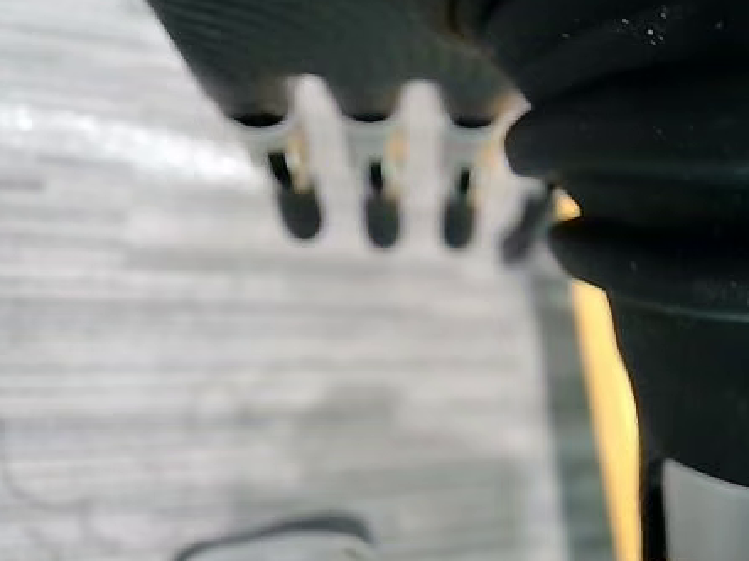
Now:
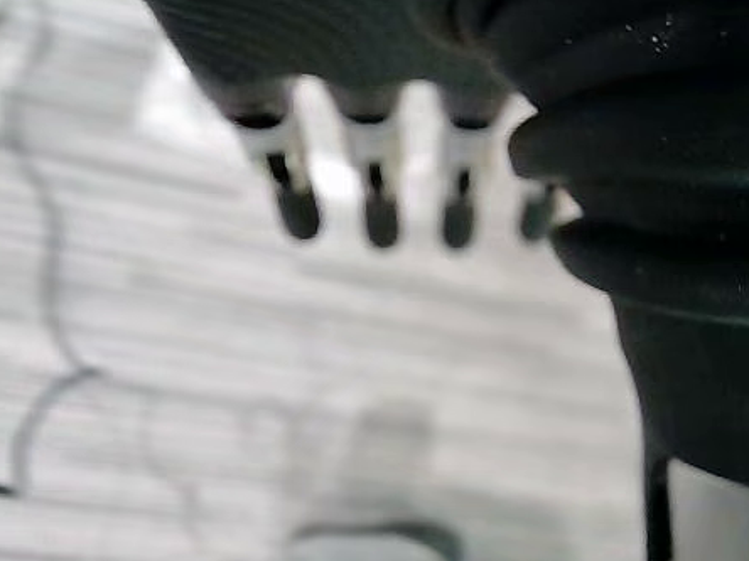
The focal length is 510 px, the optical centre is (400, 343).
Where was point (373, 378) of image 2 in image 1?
[244, 367]
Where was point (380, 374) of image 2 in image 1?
[251, 362]
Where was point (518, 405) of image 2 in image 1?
[404, 368]
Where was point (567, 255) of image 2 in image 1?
on the gripper
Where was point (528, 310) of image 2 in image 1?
[402, 269]
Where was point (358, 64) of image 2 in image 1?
on the gripper
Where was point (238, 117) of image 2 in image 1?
on the gripper
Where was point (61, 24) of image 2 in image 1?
out of view
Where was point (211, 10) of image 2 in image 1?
on the gripper
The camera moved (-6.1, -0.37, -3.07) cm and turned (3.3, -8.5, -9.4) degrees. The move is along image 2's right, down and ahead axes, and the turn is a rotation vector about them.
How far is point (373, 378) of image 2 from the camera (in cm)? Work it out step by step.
In image 1: (244, 367)
Lens distortion: small
Corrected for the turn = (244, 367) rotated by (-3.3, 8.5, 9.4) degrees = (319, 376)
Shift in x = 319 - 373 = -54 px
Pixels from centre = 319 - 400 = -81 px
Depth = (focal length × move right - pixels from centre × move ahead) / shift = (510 × (-6.1) - (-81) × (-3.07)) / (-54) = (-3111 - 248.67) / (-54) = -3359.67 / (-54) = 62.2 cm
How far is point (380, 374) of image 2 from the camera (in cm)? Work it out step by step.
In image 1: (251, 362)
Lens distortion: small
Corrected for the turn = (251, 362) rotated by (-3.3, 8.5, 9.4) degrees = (326, 373)
Shift in x = 326 - 380 = -54 px
Pixels from centre = 326 - 400 = -74 px
Depth = (focal length × move right - pixels from centre × move ahead) / shift = (510 × (-6.1) - (-74) × (-3.07)) / (-54) = (-3111 - 227.18) / (-54) = -3338.18 / (-54) = 61.8 cm
